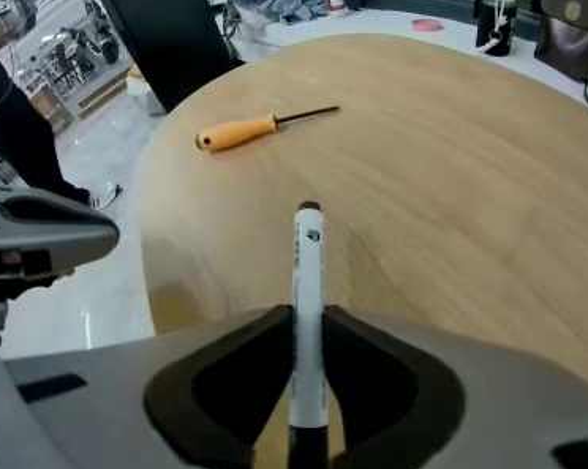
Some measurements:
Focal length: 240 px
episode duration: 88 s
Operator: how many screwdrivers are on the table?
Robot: Just one screwdriver.
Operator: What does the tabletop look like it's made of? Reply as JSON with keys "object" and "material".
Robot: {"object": "tabletop", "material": "wood or wood-look laminate"}
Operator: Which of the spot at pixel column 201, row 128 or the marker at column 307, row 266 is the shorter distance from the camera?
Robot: The marker at column 307, row 266.
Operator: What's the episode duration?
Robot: The episode duration is 88 s.
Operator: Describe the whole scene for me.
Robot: A gripper with dark fingertips holds a white pen with black ends upright over a light wood-look table with a rounded edge. A screwdriver with an orange handle lies farther back on the table. Behind it are a white surface with assorted items on it, a shiny pale floor, and part of a person's leg and shoe at the left.
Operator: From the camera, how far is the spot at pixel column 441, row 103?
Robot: 203 mm.
